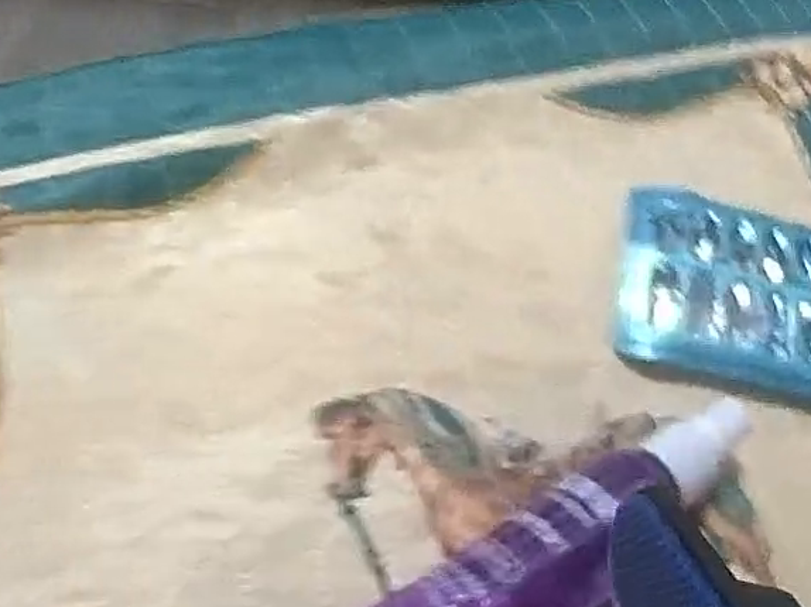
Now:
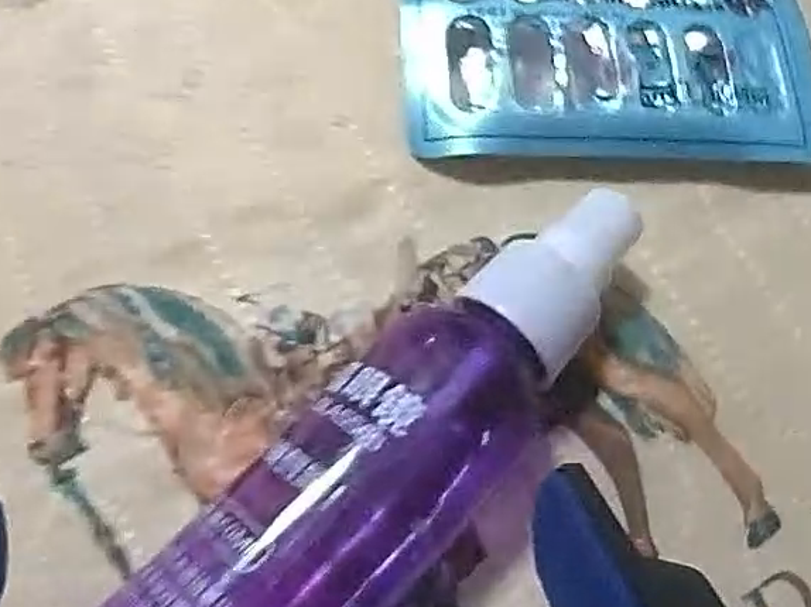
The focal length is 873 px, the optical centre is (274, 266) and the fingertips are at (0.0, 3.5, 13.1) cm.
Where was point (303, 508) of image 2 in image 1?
[545, 555]
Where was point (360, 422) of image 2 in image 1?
[581, 510]
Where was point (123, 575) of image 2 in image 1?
[383, 582]
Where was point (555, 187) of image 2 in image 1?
[699, 391]
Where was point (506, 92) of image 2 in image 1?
[680, 321]
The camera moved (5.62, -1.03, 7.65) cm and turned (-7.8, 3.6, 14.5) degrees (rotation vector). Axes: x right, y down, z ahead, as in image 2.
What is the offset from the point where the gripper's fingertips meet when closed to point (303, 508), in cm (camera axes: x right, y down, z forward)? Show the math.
In image 1: (545, 555)
Lens distortion: too large to triangulate
Depth by eye ≈ 12.0 cm
Right of the camera = (x − centre x) × depth ÷ focal length = (303 − 274) × 12.0 ÷ 873 = 0.4 cm
Down from the camera = (y − centre y) × depth ÷ focal length = (508 − 266) × 12.0 ÷ 873 = 3.3 cm
From the fingertips = (right, down, depth) − fingertips = (0.4, 3.3, 12.0) − (0.0, 3.5, 13.1) = (0.4, -0.2, -1.1) cm
Would the fingertips close on that exact spot? yes
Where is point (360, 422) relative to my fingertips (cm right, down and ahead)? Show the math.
In image 1: (581, 510)
Lens distortion: too large to triangulate
Depth by eye ≈ 12.5 cm
Right of the camera = (x − centre x) × depth ÷ focal length = (360 − 274) × 12.5 ÷ 873 = 1.2 cm
Down from the camera = (y − centre y) × depth ÷ focal length = (422 − 266) × 12.5 ÷ 873 = 2.2 cm
From the fingertips = (right, down, depth) − fingertips = (1.2, 2.2, 12.5) − (0.0, 3.5, 13.1) = (1.2, -1.3, -0.6) cm
Would the fingertips close on that exact spot? maybe
